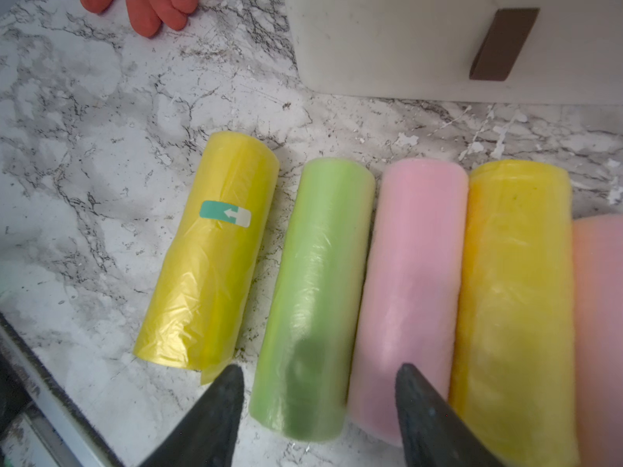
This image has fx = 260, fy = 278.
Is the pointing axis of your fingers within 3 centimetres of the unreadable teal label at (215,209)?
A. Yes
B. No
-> B
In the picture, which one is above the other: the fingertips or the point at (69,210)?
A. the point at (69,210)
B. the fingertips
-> A
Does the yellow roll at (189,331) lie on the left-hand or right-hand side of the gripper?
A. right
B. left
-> B
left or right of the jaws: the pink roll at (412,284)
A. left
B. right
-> B
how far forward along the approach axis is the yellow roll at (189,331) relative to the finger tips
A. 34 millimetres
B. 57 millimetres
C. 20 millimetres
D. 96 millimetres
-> A
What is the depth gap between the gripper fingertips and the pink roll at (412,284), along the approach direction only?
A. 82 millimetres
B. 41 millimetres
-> B
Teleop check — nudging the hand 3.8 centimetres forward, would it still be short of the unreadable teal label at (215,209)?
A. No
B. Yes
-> B
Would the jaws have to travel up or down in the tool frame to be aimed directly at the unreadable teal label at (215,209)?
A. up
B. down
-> A
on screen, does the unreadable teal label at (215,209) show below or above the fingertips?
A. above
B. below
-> A
